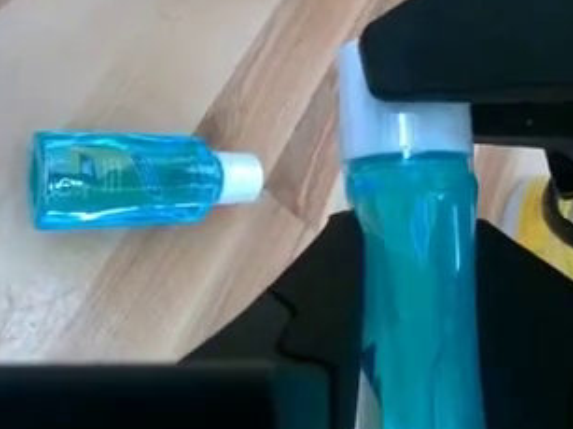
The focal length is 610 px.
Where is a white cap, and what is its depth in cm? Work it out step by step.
Pixel: (239, 163)
Opposite edges: (238, 153), (240, 201)
Span in pixels = sqrt((240 - 238)^2 + (201 - 153)^2) = 48 px
True span ≈ 2.1 cm
Distance from the camera = focal length * true span / span in pixels = 610 * 2.1 / 48 = 26.7 cm
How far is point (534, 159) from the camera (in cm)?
46.6
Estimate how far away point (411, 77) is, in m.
0.089
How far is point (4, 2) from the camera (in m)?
0.223
